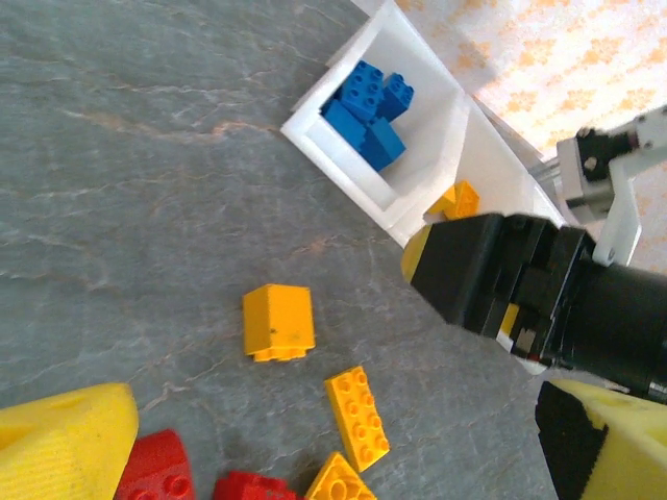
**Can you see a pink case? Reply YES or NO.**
NO

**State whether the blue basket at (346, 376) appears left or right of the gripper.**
Not in the image

**How far does the hand have to reach forward to get level with the chunky yellow brick at (276, 321), in cm? Round it.**
About 13 cm

